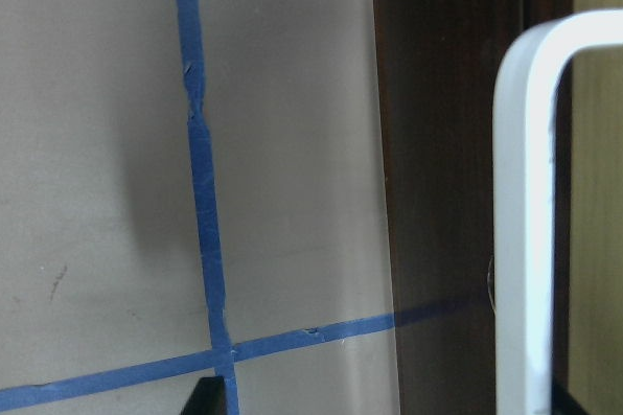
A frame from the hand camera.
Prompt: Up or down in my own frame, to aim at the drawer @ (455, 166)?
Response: Up

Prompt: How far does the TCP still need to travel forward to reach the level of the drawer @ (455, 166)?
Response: 4.8 cm

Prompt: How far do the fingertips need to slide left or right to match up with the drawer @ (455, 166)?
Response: 3.8 cm right

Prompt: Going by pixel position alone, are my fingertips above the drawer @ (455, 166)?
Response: No

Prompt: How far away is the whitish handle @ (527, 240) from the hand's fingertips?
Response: 7.2 cm

